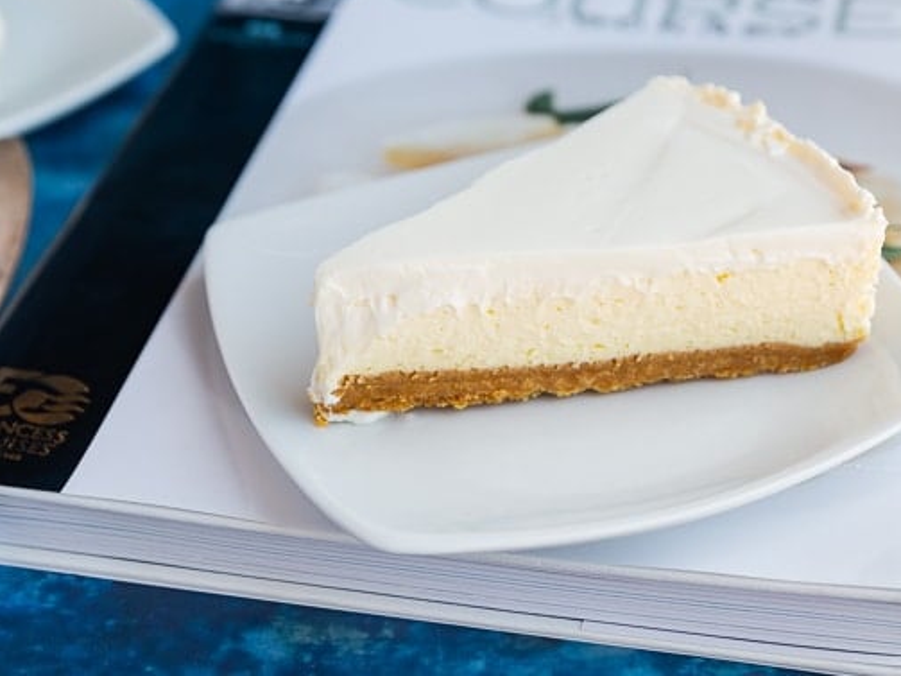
The longest visible dimension of the graham cracker crust near 572,379 is 11.5 cm.
The graham cracker crust near 572,379 has a depth from the camera of 55.3 cm.
